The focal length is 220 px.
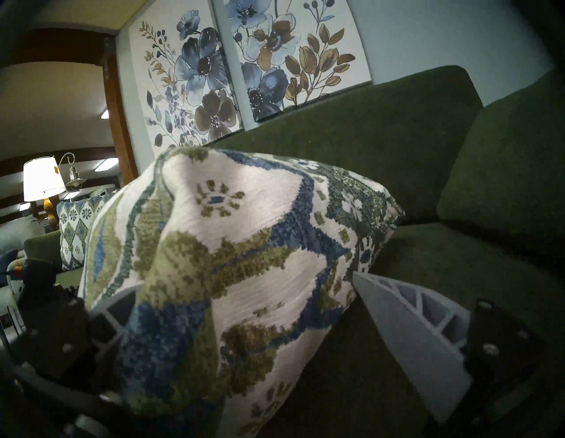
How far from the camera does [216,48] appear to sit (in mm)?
1100

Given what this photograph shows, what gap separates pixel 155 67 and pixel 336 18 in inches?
48.86

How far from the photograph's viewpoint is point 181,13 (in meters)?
1.115

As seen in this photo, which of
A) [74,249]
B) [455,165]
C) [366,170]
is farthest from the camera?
[74,249]

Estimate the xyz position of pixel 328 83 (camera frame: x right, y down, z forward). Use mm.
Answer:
(228, -616, 935)

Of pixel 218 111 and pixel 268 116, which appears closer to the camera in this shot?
pixel 268 116

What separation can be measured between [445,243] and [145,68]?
198.5 cm

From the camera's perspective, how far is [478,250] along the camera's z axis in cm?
27.5

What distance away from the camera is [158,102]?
138.2cm

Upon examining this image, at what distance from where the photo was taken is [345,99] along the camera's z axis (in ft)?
2.128

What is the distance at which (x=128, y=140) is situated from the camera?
167.0 centimetres

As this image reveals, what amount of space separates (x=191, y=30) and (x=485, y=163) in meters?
1.609

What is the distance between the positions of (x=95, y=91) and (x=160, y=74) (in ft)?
6.187

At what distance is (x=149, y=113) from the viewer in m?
1.447

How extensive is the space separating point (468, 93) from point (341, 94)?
561mm

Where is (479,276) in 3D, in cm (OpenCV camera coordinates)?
(24.5, 7.3, 22.0)

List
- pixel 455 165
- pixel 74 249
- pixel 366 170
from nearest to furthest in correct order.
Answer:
pixel 455 165, pixel 366 170, pixel 74 249

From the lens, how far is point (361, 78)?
0.873 m

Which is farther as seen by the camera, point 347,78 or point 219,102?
point 219,102

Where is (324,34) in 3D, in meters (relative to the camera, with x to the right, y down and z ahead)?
(0.208, -0.838, 0.870)

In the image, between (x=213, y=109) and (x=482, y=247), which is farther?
(x=213, y=109)

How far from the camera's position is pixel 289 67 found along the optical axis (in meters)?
0.979

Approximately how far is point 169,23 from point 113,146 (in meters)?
4.359
